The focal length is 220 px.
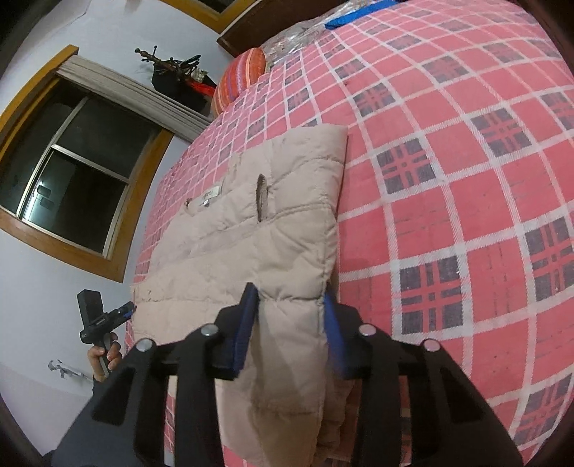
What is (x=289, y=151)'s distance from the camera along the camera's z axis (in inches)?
7.69

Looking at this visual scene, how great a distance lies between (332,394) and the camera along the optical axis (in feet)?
0.378

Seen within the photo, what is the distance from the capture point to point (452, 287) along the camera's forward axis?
10.0cm

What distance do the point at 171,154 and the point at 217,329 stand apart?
7.269 ft

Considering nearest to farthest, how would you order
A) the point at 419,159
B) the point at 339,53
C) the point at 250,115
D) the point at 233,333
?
1. the point at 233,333
2. the point at 419,159
3. the point at 339,53
4. the point at 250,115

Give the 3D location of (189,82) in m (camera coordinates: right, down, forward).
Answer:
(-1.076, -1.658, 1.754)

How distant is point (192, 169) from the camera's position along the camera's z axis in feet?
1.801

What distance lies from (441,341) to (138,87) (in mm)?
2524

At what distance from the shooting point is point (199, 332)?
0.079m

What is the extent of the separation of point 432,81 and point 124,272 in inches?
74.04

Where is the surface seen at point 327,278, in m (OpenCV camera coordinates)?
(0.022, 0.024, 0.129)

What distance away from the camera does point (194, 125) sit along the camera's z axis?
1881mm

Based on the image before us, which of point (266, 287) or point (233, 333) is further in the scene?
point (266, 287)

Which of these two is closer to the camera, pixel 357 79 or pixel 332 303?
pixel 332 303

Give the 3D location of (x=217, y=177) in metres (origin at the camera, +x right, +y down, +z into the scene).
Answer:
(-0.135, -0.110, 0.385)

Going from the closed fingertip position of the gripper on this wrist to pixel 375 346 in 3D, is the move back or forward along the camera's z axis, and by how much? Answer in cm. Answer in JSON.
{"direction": "back", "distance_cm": 5.9}

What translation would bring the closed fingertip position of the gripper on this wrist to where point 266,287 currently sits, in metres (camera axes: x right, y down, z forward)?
(-0.017, -0.003, 0.015)

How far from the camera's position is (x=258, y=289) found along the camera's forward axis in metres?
0.146

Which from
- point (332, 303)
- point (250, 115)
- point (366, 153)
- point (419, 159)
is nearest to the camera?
point (332, 303)

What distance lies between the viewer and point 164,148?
5.786 feet

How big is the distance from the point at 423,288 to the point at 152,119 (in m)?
2.346

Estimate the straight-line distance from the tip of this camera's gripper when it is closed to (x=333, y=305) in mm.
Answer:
33

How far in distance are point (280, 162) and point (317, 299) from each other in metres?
0.133

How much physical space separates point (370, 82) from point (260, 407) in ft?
1.059

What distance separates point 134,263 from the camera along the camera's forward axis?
4.581 ft

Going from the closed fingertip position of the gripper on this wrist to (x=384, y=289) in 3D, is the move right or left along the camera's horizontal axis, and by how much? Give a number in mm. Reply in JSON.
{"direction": "right", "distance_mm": 60}

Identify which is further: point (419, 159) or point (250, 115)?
point (250, 115)
